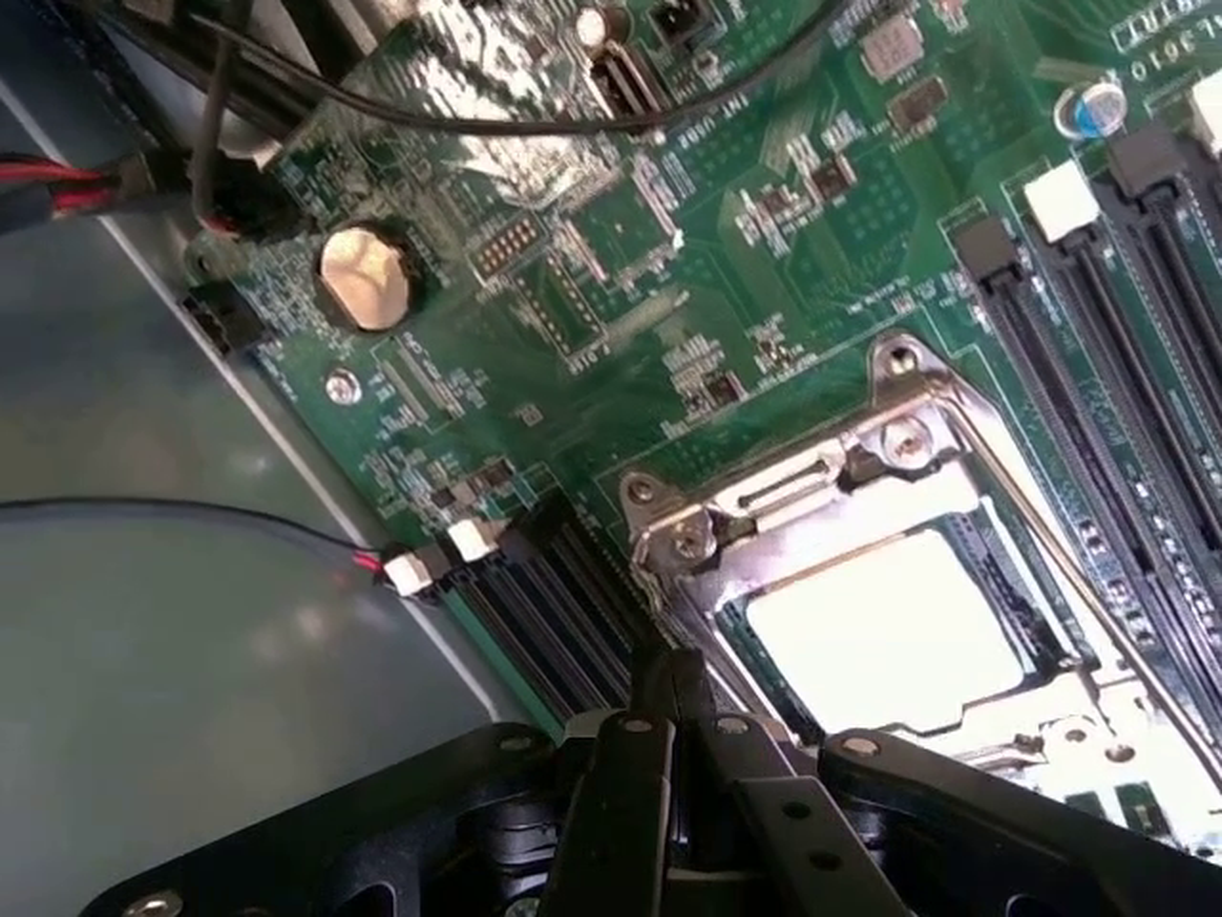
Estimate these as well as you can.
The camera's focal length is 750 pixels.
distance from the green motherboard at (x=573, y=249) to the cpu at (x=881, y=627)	9 centimetres.
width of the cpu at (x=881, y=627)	4 centimetres.
